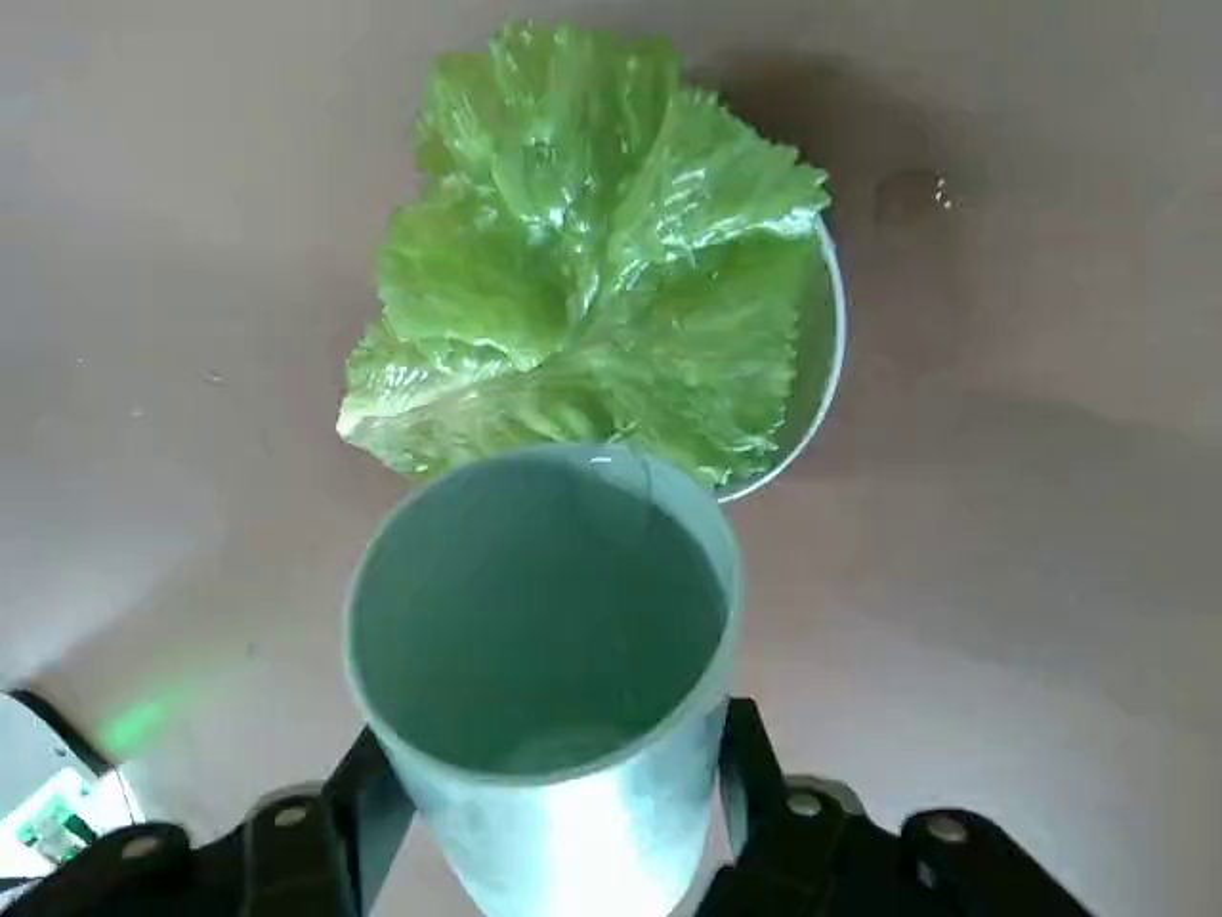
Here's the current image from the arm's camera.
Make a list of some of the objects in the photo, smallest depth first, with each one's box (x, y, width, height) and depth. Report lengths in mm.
white bowl: [718, 220, 128, 282]; 186 mm
green lettuce leaf: [338, 25, 493, 458]; 190 mm

